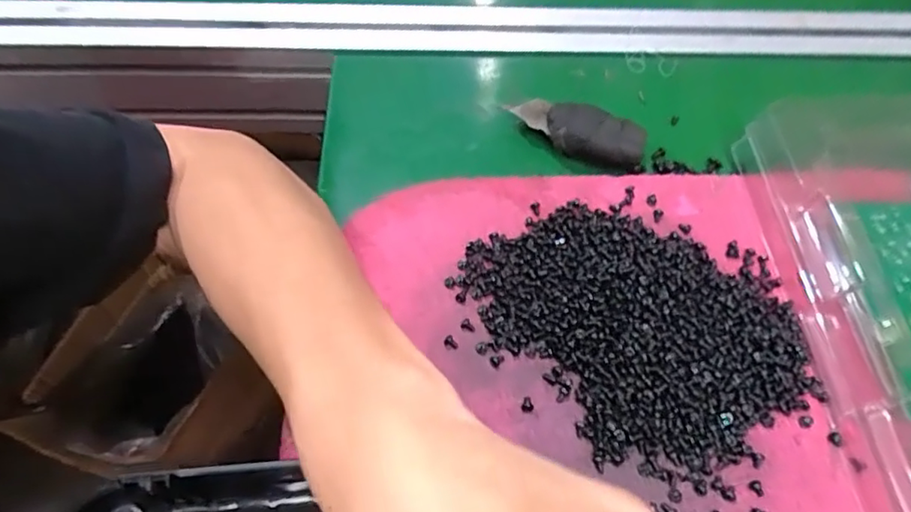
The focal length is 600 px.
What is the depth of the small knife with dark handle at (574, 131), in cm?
33.4
